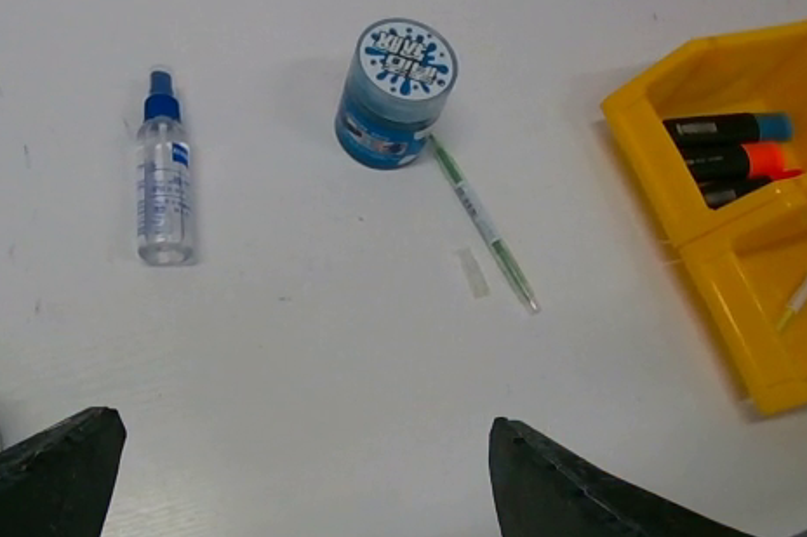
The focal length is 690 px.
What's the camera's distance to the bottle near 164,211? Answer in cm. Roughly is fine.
39 cm
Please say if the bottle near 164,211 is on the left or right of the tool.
Left
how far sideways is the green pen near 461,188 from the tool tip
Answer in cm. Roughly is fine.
Right: 9 cm
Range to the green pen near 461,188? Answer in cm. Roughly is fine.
46 cm
